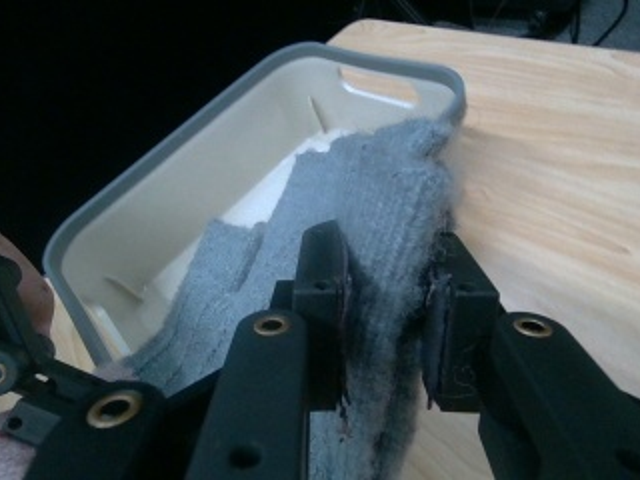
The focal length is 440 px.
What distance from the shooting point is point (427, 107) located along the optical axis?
0.305m

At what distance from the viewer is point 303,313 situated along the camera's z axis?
0.250 ft

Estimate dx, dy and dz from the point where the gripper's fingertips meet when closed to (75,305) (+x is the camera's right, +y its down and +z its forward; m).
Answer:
(-0.163, 0.034, 0.159)

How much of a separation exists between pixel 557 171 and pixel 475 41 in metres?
0.206

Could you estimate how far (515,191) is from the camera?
0.307 meters

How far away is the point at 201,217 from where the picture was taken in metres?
0.385

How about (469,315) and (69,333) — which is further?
(69,333)

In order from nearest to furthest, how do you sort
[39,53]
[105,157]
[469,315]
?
[469,315] → [39,53] → [105,157]

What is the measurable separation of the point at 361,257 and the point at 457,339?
0.091 feet

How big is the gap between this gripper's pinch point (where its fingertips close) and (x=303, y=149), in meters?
0.325

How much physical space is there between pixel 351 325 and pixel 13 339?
80 mm

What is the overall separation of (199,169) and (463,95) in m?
0.219

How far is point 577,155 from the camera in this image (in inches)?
12.09

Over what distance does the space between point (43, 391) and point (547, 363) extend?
94 millimetres

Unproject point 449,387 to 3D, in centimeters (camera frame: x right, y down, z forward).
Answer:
(2.3, 2.7, 7.8)

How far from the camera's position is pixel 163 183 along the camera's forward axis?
0.351 m

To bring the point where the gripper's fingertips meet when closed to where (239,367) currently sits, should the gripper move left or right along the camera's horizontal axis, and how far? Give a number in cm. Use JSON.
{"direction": "left", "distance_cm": 2.4}

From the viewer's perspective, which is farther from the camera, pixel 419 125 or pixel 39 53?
pixel 39 53

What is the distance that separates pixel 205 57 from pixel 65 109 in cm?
39.7

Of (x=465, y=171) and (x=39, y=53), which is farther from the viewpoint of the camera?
(x=39, y=53)

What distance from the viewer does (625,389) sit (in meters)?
0.210

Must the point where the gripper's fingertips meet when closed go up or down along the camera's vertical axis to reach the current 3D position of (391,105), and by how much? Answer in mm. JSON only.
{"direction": "up", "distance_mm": 111}

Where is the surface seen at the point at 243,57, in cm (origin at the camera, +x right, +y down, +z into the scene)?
(-23.2, -55.5, 132.2)

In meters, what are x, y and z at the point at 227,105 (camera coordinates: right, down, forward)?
(-0.077, -0.113, 0.364)

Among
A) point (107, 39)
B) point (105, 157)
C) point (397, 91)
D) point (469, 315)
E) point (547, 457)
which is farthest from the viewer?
point (105, 157)

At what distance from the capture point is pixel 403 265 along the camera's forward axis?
0.088m

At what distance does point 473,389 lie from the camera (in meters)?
0.078
